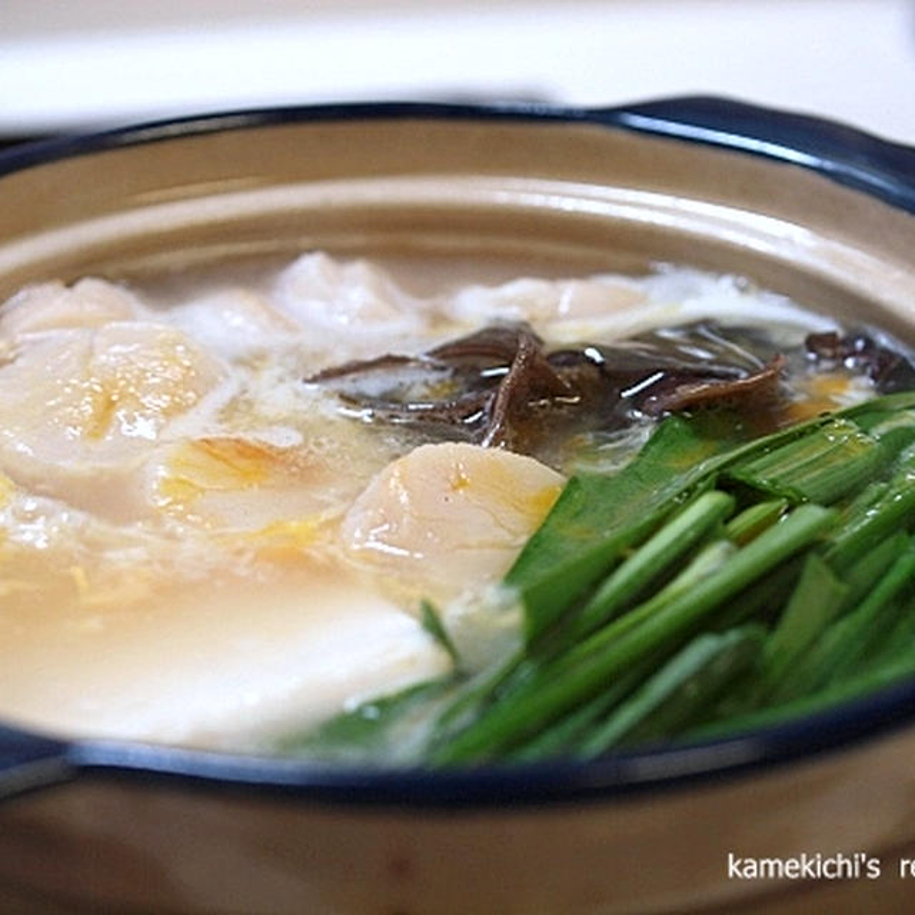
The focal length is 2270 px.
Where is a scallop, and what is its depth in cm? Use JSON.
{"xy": [449, 516], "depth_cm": 42.6}
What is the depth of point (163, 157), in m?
0.540
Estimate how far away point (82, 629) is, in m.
0.406
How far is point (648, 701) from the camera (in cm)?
35.2
